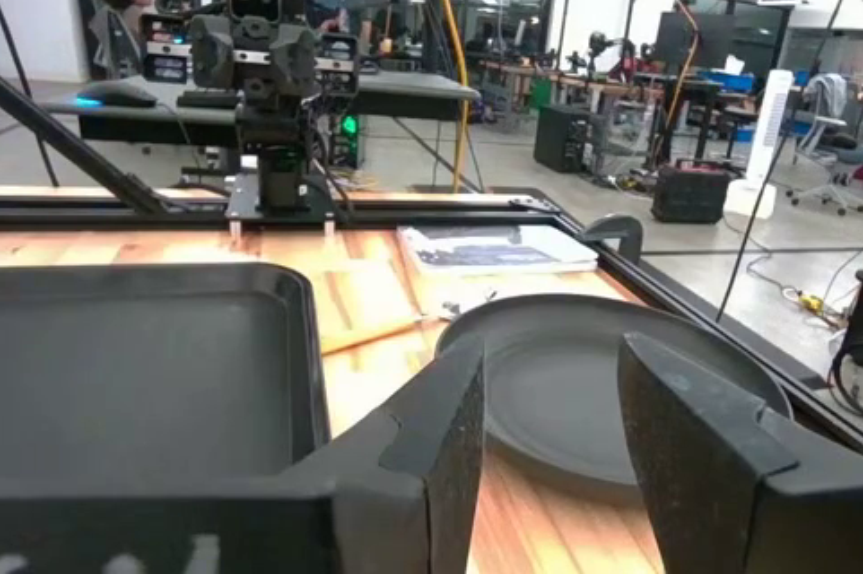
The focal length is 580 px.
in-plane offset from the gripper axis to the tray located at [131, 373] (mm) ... 274 to the left; 167 down
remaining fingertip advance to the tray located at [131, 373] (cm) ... 25.6
